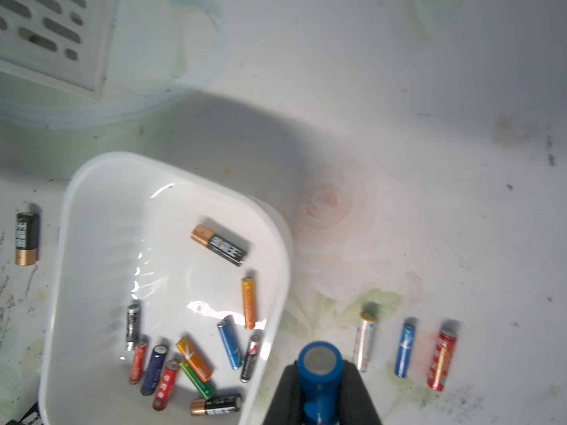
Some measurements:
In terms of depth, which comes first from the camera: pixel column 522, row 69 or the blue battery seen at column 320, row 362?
The blue battery seen at column 320, row 362 is the nearer one.
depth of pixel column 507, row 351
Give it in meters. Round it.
Depth: 0.20 m.
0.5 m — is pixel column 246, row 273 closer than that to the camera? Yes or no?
yes
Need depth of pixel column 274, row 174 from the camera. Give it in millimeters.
The depth is 233 mm.
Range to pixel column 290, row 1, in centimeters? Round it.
Roughly 21 cm.
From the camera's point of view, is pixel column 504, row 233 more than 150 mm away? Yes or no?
yes
